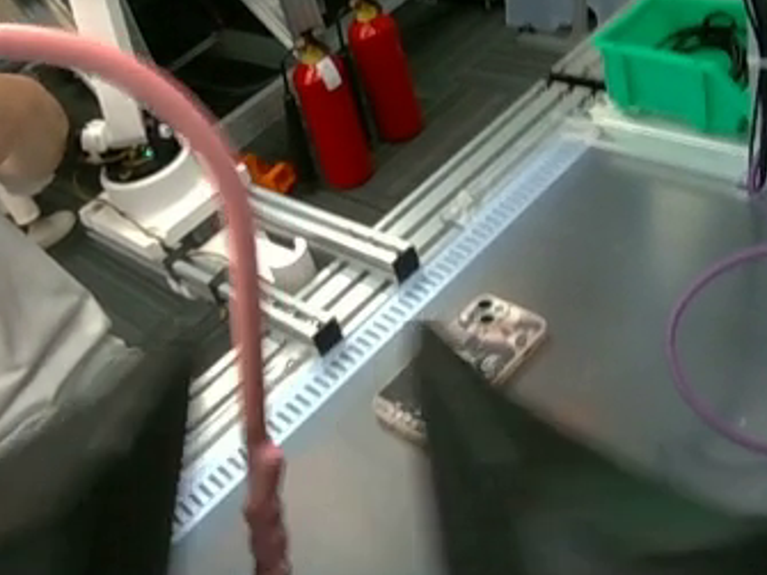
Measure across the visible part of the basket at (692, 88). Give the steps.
Actual span ≈ 14.1 cm
Edges: (599, 51), (733, 68)
Apparent span = √((733 − 599)² + (68 − 51)²) = 135 px
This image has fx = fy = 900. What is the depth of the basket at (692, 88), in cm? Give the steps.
Distance = focal length × actual span ÷ apparent span = 900 × 14.1 ÷ 135 = 94.0 cm
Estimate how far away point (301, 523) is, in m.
0.670
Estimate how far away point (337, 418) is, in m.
0.739
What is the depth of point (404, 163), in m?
2.692
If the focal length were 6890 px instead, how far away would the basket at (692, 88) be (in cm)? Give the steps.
Distance = focal length × actual span ÷ apparent span = 6890 × 14.1 ÷ 135 = 719.6 cm
